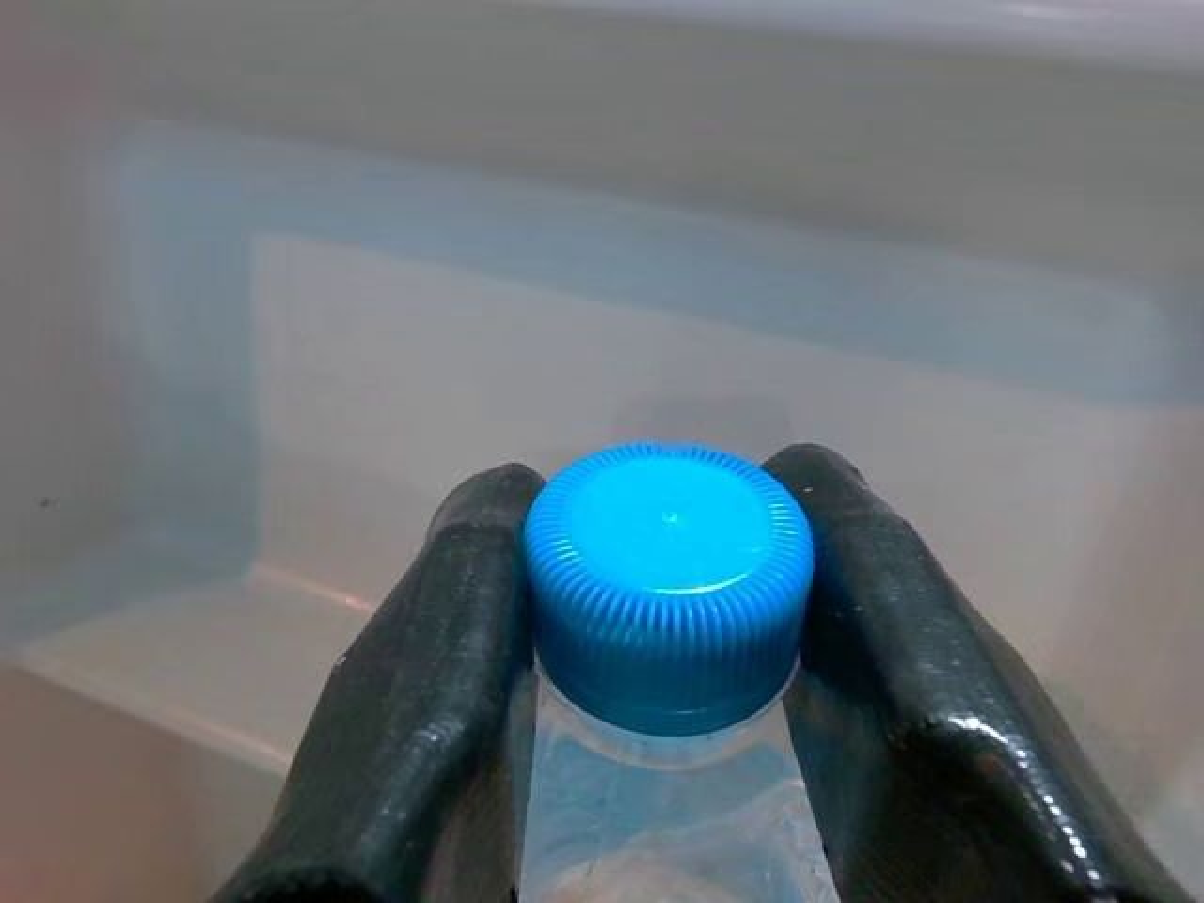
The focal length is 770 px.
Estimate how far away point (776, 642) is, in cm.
7.0
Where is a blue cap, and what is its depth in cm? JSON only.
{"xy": [670, 555], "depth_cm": 7.2}
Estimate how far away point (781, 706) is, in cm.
8.3
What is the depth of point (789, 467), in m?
0.095
